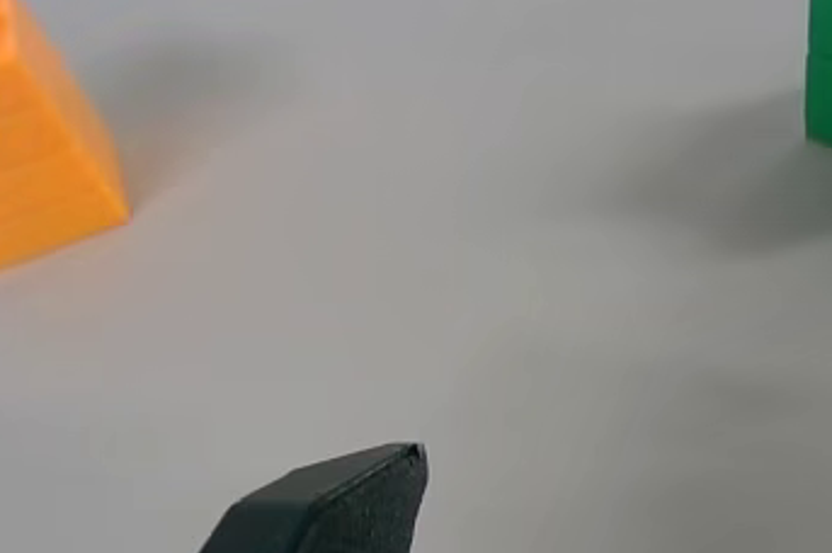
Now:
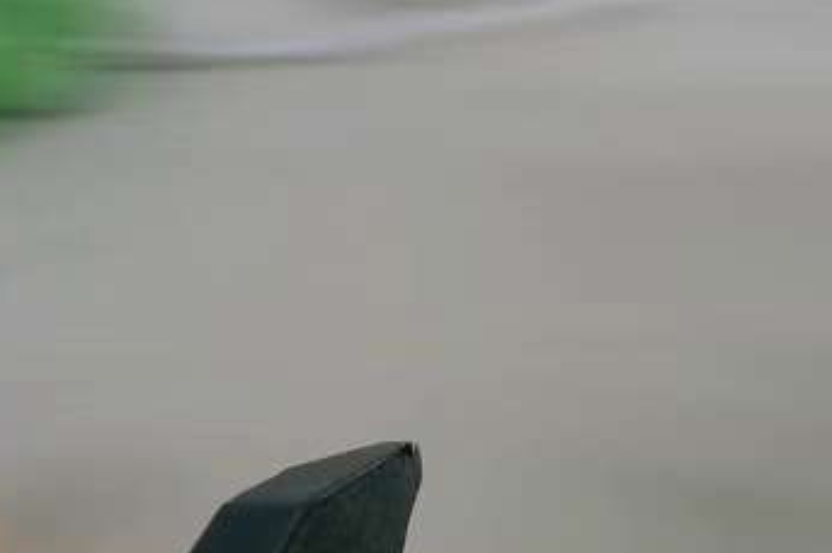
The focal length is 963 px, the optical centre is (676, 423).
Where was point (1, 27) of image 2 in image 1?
out of view
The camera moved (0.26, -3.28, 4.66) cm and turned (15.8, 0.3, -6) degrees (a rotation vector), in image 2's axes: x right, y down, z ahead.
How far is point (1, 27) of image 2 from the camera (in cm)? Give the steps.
Match in image 1: out of view, so can't triangulate
Estimated depth ≈ 33.6 cm
